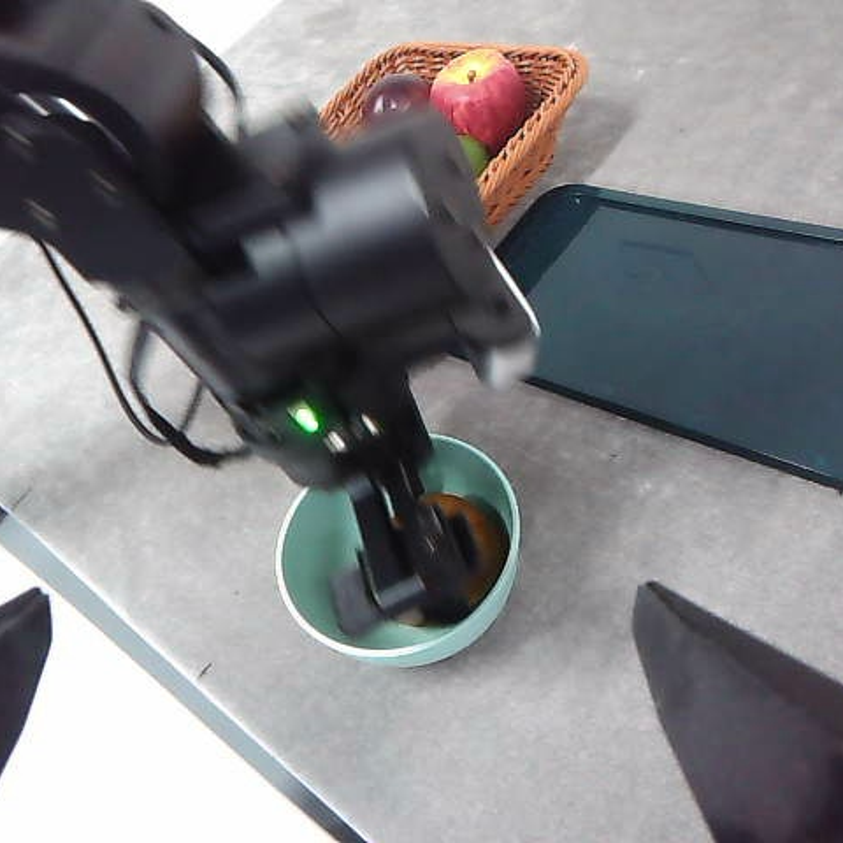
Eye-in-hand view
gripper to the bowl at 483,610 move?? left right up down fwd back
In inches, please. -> It's 2.4 inches to the right, 5.1 inches down and 7.3 inches forward.
